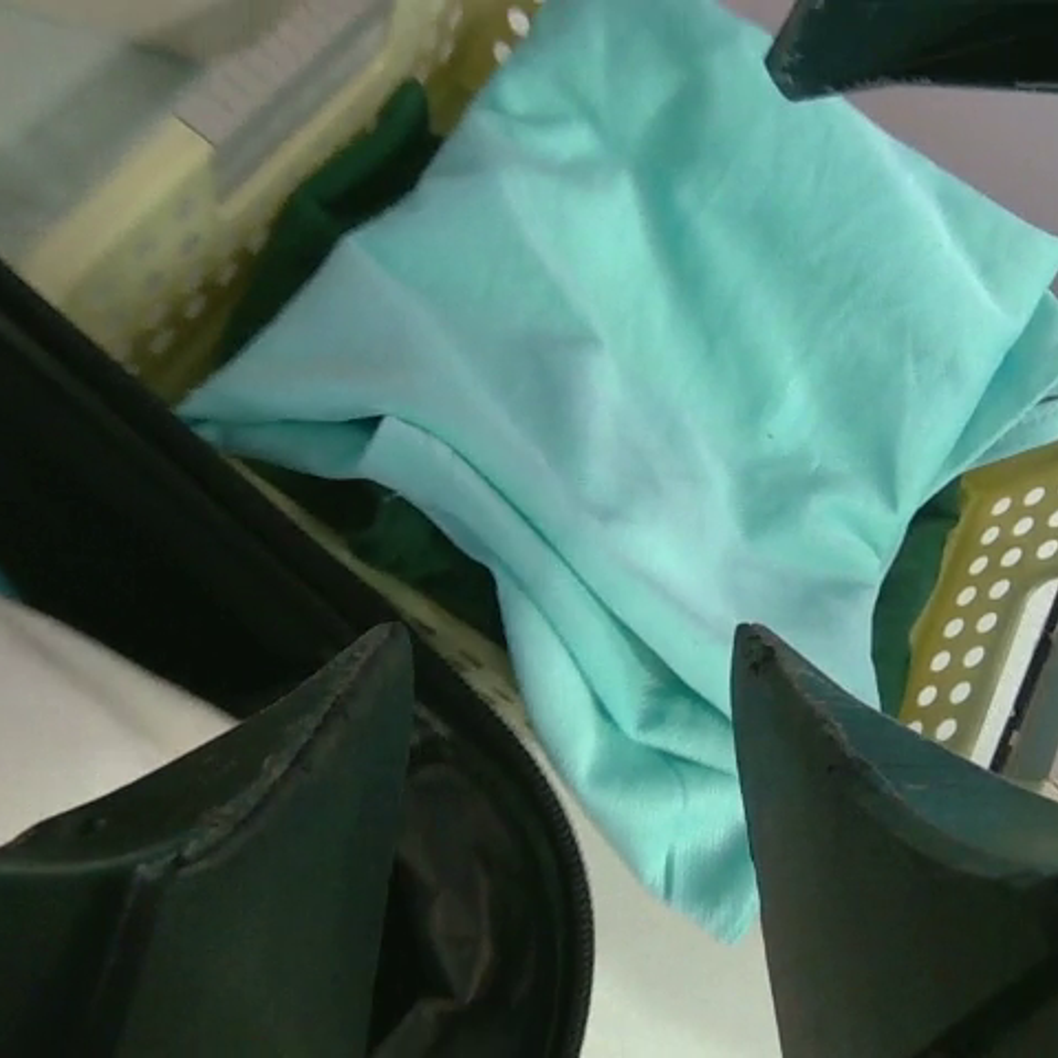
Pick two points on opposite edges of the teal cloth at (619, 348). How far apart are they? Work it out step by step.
True span ≈ 21.5 cm
Edge pixels: (423, 170), (907, 611)
Span in the image = √((907 - 423)² + (611 - 170)²) = 655 px
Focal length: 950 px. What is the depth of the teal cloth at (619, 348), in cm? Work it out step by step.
Depth = focal length × true span / span in the image = 950 × 21.5 / 655 = 31.2 cm
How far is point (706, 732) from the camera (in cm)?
21.9
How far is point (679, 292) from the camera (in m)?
0.295
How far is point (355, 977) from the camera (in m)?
0.104
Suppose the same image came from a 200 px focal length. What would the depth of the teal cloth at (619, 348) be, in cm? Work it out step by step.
Depth = focal length × true span / span in the image = 200 × 21.5 / 655 = 6.6 cm
